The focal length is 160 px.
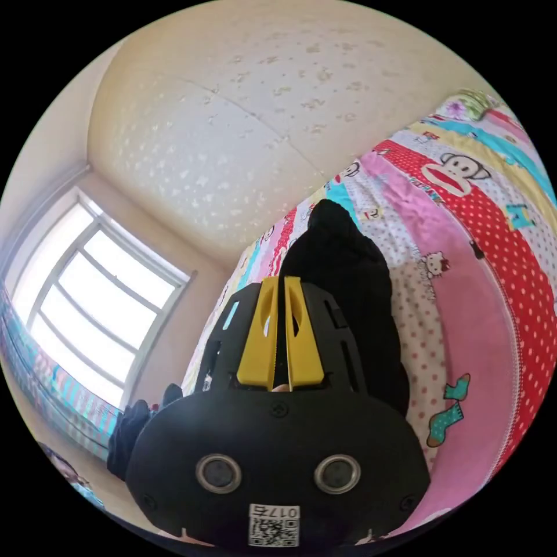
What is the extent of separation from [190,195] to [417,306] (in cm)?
142.3

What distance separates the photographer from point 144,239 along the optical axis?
1.207 metres

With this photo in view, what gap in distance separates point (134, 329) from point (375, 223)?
5.907 feet

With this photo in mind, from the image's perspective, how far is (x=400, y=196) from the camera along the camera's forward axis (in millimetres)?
332

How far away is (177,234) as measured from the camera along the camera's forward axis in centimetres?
141.6

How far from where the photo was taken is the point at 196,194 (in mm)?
1024

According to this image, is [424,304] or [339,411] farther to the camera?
[424,304]

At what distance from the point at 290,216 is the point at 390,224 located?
2.247ft

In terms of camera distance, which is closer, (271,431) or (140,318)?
(271,431)

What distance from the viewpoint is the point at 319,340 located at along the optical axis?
0.240 ft

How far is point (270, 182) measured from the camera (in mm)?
874

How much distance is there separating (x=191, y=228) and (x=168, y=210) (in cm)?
28.4

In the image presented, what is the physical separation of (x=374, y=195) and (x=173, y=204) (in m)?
1.460

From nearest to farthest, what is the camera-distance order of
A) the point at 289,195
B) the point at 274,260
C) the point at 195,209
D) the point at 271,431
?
the point at 271,431, the point at 274,260, the point at 289,195, the point at 195,209

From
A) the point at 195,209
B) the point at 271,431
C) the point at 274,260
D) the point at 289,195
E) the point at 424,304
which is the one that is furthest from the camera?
the point at 195,209

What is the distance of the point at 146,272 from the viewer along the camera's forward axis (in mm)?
1332

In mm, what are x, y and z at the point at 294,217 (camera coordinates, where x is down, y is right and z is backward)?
(-362, 86, -840)

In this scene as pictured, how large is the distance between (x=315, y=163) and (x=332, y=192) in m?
0.249

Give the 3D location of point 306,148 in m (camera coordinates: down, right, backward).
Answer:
(-0.708, 0.143, -0.671)

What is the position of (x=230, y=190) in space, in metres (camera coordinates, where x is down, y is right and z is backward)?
(-0.633, -0.325, -0.958)

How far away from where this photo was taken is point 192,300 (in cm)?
135.6

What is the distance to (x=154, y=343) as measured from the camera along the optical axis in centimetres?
105.8
